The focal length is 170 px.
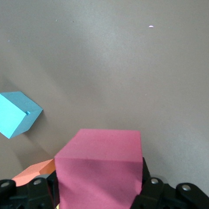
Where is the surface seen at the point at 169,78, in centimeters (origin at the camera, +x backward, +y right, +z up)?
(-31.1, 12.2, 5.0)

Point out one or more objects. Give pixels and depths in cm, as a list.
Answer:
- red cube (99, 172): 11.2 cm

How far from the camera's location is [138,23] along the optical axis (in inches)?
12.15

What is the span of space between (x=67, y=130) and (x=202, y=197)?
295mm

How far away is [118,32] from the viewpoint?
317 mm

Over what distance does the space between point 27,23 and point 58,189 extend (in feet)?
1.117

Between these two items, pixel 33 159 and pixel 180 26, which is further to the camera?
pixel 33 159

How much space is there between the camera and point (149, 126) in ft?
1.075

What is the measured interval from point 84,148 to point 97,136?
0.085 ft

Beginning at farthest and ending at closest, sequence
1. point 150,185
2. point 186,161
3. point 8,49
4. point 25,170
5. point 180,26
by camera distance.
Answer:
1. point 25,170
2. point 8,49
3. point 186,161
4. point 180,26
5. point 150,185

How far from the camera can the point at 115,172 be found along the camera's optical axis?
0.361 feet

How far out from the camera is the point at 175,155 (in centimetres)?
32.6

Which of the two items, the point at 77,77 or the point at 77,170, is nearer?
the point at 77,170

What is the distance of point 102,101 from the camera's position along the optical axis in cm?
33.7

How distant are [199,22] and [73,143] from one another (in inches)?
12.10

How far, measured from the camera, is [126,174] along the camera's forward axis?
0.109 meters

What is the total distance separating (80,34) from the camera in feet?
1.078

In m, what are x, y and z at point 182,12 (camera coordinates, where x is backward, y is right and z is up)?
(-0.295, 0.140, 0.165)
